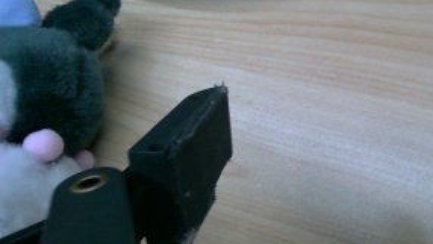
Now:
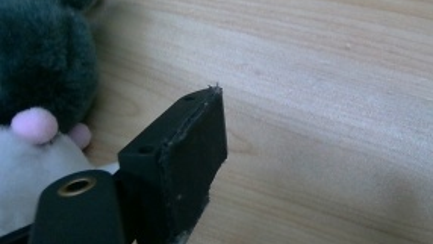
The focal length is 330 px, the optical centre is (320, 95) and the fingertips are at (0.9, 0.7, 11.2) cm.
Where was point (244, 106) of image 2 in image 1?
[236, 133]
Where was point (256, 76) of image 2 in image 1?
[248, 106]
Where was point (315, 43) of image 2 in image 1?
[303, 74]
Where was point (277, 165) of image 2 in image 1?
[266, 186]
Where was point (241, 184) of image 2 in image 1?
[231, 204]
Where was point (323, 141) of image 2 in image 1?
[309, 163]
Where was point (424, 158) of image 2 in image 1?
[407, 176]
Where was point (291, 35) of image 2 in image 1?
[281, 69]
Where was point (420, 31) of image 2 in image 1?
[400, 60]
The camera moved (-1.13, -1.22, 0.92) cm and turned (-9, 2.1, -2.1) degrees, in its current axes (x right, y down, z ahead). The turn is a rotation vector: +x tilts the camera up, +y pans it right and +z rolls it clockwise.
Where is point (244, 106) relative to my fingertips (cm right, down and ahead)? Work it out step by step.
Same point in image 1: (236, 133)
Lens distortion: small
Without the rotation = (236, 133) rotated by (9, -2.1, 2.1) degrees = (223, 78)
Parallax in y = 78 - 106 = -28 px
Pixels from centre = 78 - 95 = -17 px
Depth = (focal length * move down - pixels from centre * move ahead) / parallax = (330 * (-1.22) - (-17) * 0.92) / (-28) = (-402.6 - (-15.64)) / (-28) = -386.96 / (-28) = 13.8 cm
Right of the camera = (x - centre x) * depth / focal length = (244 - 320) * 13.8 / 330 = -3.2 cm
Down from the camera = (y - centre y) * depth / focal length = (106 - 95) * 13.8 / 330 = 0.5 cm
Offset = (right, down, depth) - fingertips = (-3.2, 0.5, 13.8) - (0.9, 0.7, 11.2) = (-4.1, -0.2, 2.6) cm
Between the fingers? no
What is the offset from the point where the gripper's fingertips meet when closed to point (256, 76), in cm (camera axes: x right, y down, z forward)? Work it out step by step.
Same point in image 1: (248, 106)
Lens distortion: small
Without the rotation = (248, 106) rotated by (9, -2.1, 2.1) degrees = (235, 51)
Parallax in y = 51 - 76 = -25 px
Pixels from centre = 51 - 95 = -44 px
Depth = (focal length * move down - pixels from centre * move ahead) / parallax = (330 * (-1.22) - (-44) * 0.92) / (-25) = (-402.6 - (-40.48)) / (-25) = -362.12 / (-25) = 14.5 cm
Right of the camera = (x - centre x) * depth / focal length = (256 - 320) * 14.5 / 330 = -2.8 cm
Down from the camera = (y - centre y) * depth / focal length = (76 - 95) * 14.5 / 330 = -0.8 cm
Offset = (right, down, depth) - fingertips = (-2.8, -0.8, 14.5) - (0.9, 0.7, 11.2) = (-3.7, -1.5, 3.3) cm
Between the fingers? no
